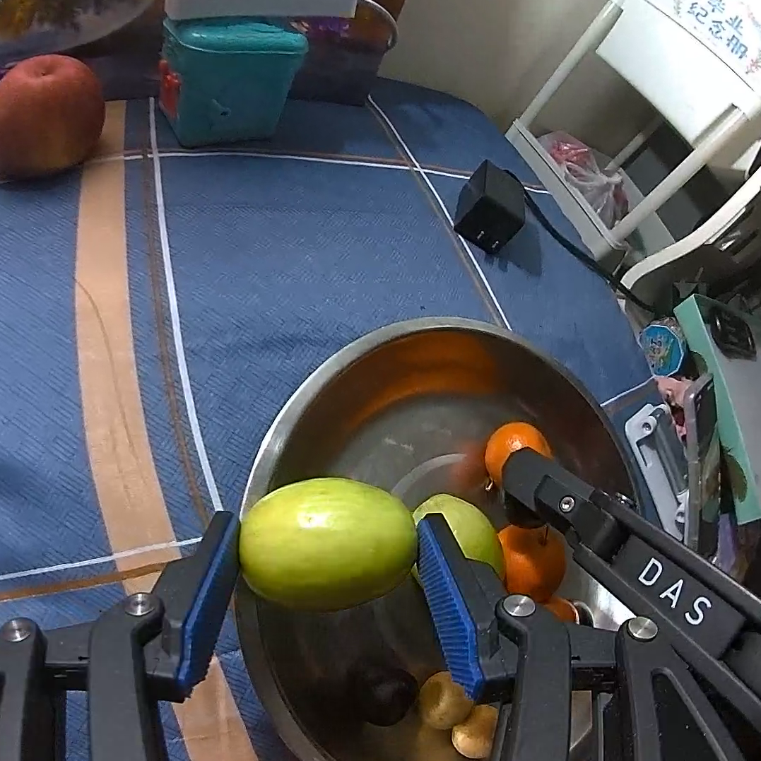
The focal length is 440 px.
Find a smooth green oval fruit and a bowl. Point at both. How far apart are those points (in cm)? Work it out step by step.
Smooth green oval fruit: pixel (322, 543), depth ≈ 10.5 cm
Bowl: pixel (400, 411), depth ≈ 20.7 cm
Offset in the image plane ≈ 4.9 cm
Depth offset = 20.7 − 10.5 = 10.2 cm
Total distance = √(offset in the image plane² + depth offset²) = √(4.9² + 10.2²) = 11.3 cm
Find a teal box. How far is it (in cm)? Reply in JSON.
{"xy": [228, 73], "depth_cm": 19.3}
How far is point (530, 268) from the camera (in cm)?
30.1
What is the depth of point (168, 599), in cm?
8.0
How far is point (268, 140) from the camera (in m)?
0.259
